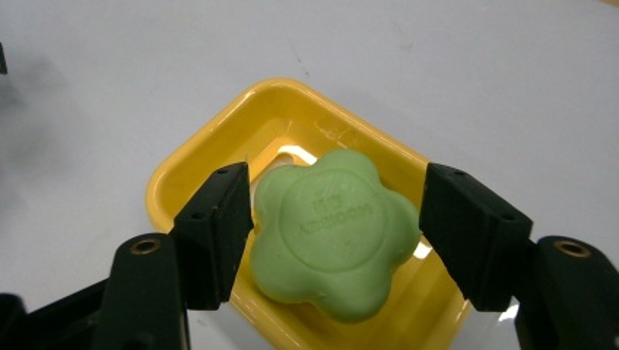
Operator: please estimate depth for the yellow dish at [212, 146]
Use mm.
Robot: 148 mm
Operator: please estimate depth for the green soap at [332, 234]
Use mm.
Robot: 109 mm
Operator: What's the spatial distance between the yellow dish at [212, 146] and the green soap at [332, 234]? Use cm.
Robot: 7.4 cm
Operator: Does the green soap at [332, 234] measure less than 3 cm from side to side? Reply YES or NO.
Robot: NO
